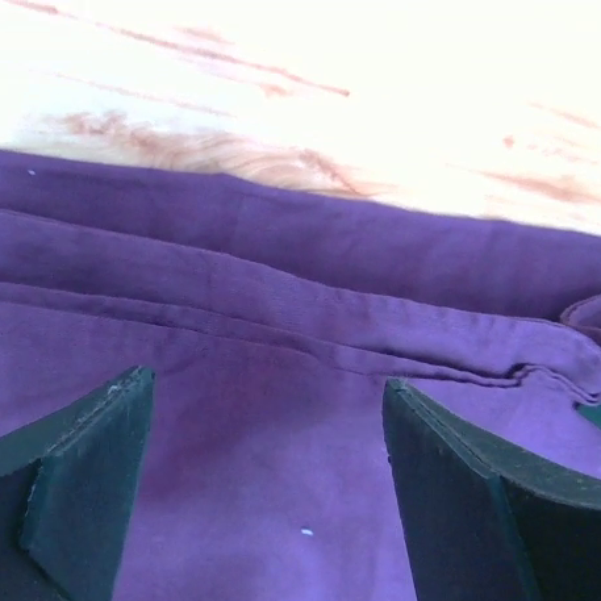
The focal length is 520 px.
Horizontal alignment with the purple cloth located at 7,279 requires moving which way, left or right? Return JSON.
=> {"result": "left"}
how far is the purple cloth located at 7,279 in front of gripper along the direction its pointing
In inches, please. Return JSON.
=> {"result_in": 1.7}
